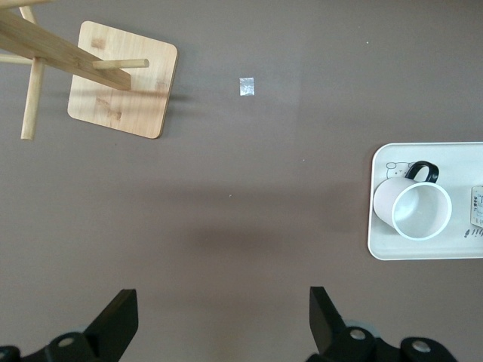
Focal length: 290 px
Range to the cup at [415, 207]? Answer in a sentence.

The z-distance from the camera to the cup at [415, 207] is 54.3 cm.

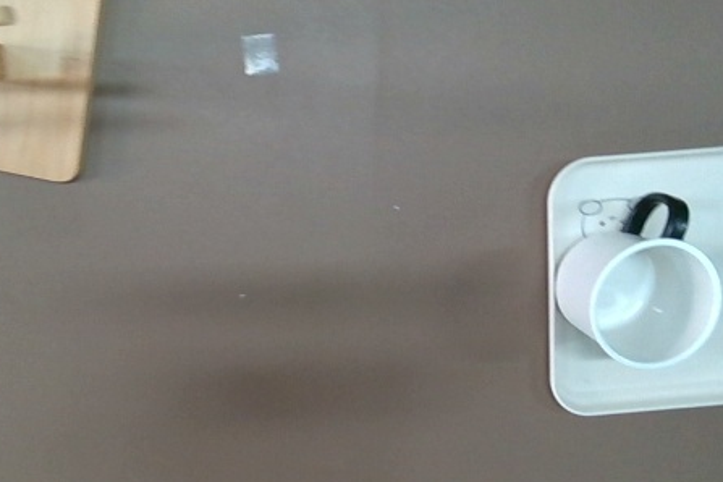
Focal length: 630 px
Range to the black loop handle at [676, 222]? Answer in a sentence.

The z-distance from the camera to the black loop handle at [676, 222] is 48.7 cm.

